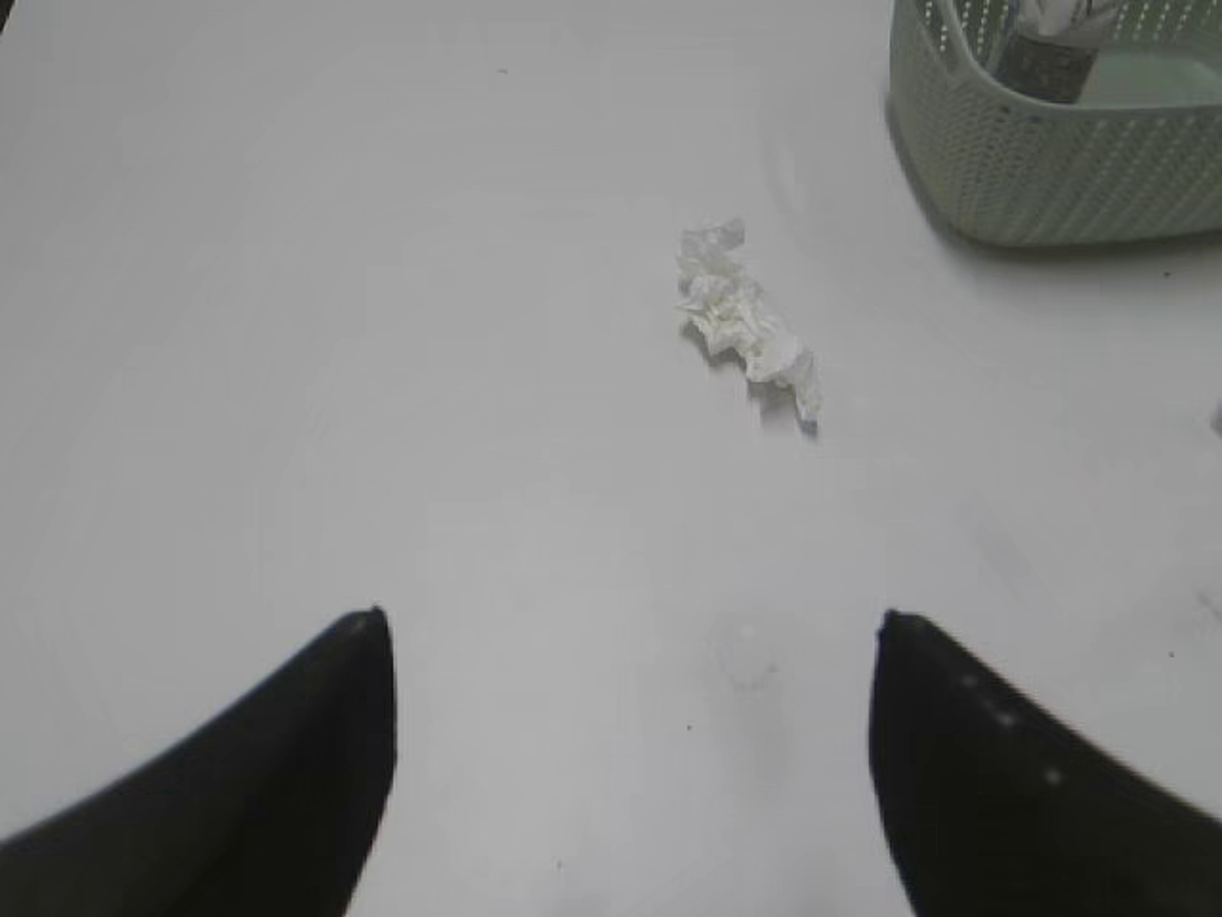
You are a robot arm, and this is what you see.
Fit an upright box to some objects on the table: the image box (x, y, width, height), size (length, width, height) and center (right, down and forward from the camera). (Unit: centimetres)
crumpled white tissue: [678, 218, 143, 206]; [9.0, 3.2, 4.1]; [5.5, -5.3, 38.6] cm

